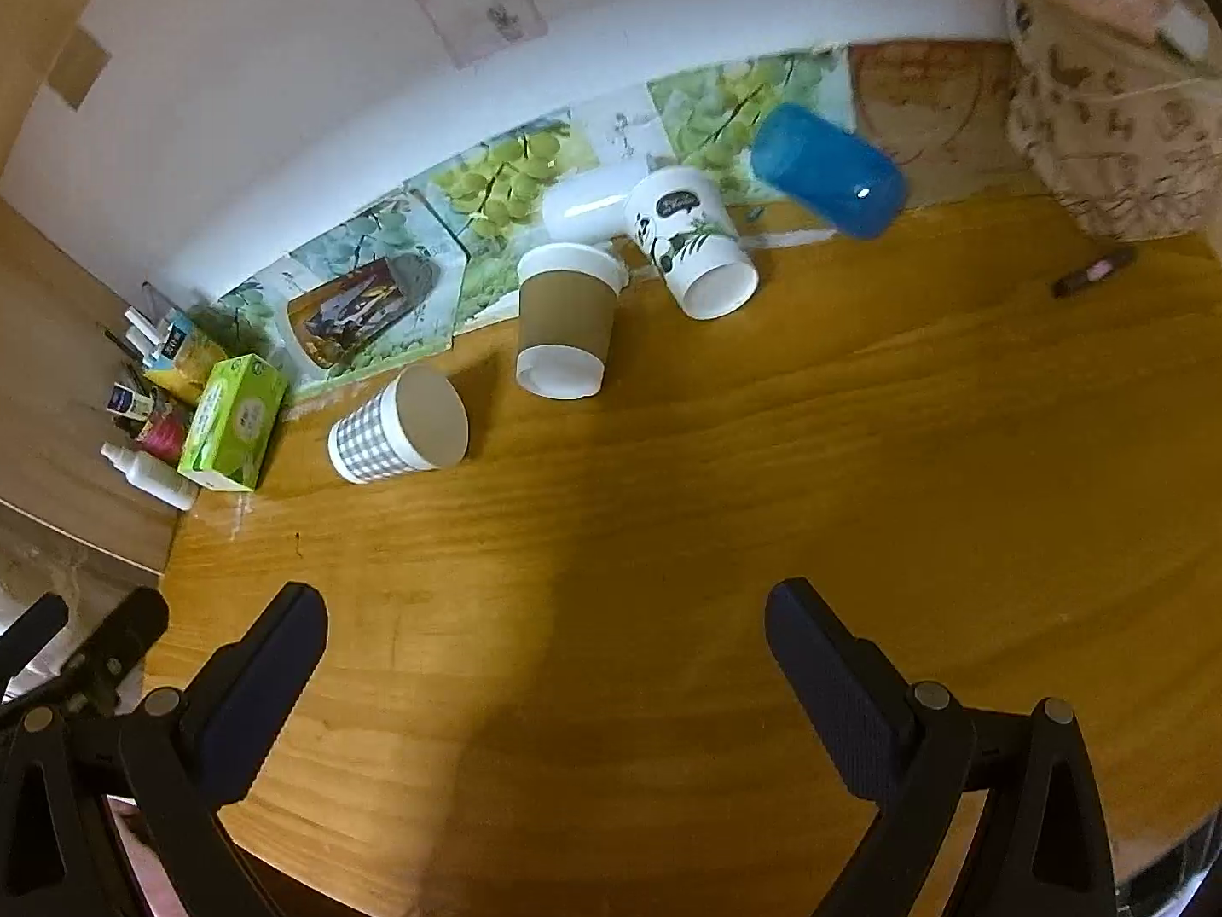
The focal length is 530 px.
<question>What is the length of the brown paper cup at (570, 286) at its widest or tallest, whichever is longer? (Unit: metres) Reply in plain English.</question>
<answer>Maybe 0.097 m.</answer>
<question>What's the distance to the white panda cup at (679, 221) from the camera position? (Unit: metres) Reply in plain English.</question>
<answer>Around 0.294 m.</answer>
<question>Not the length, the width: how wide is the brown paper cup at (570, 286)? (Unit: metres) Reply in plain English.</question>
<answer>0.056 m, roughly.</answer>
<question>From where this photo was taken, how far away is the green tissue box? (Unit: metres) Reply in plain English.</question>
<answer>I'd estimate 0.447 m.</answer>
<question>What's the spatial distance between the green tissue box at (239, 405) and the brown paper cup at (570, 286)? (Unit: metres) Reply in plain English.</question>
<answer>Close to 0.346 m.</answer>
<question>what depth is the brown paper cup at (570, 286) at
(Unit: metres) Reply in plain English.</question>
<answer>Its depth is about 0.309 m.</answer>
